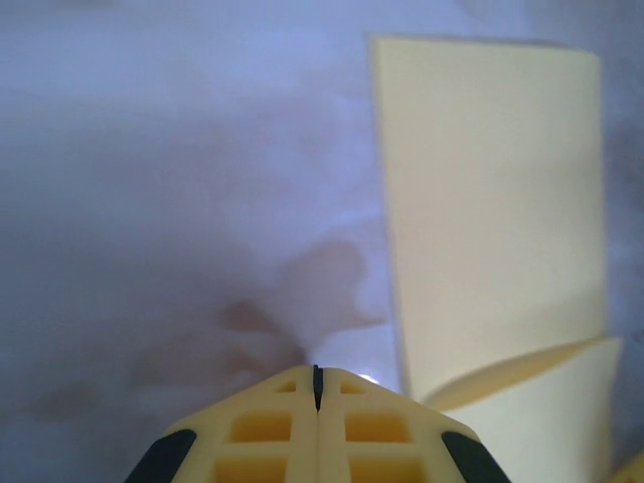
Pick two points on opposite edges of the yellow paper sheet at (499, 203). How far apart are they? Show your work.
Actual size: about 10.2 cm
Edges: (484, 43), (514, 356)
Apparent size = sqrt((514 - 484)^2 + (356 - 43)^2) = 314 px
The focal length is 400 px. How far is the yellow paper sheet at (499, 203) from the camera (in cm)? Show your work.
Distance from the camera = focal length * actual size / apparent size = 400 * 10.2 / 314 = 13.0 cm
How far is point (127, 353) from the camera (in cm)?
7.8
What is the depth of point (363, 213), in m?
0.103
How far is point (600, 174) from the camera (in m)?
0.153
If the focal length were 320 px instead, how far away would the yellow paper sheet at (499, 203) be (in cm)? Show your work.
Distance from the camera = focal length * actual size / apparent size = 320 * 10.2 / 314 = 10.4 cm
